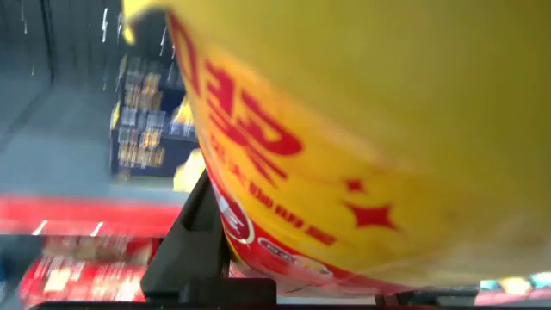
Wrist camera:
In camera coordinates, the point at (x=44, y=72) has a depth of 51.0 cm.
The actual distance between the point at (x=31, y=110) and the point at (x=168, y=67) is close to 22.7 cm.
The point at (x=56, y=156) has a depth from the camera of 40.0 cm.
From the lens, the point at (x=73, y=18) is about 46.7 cm away.
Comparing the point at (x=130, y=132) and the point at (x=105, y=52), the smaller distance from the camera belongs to the point at (x=130, y=132).
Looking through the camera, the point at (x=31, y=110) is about 45.0 cm away.
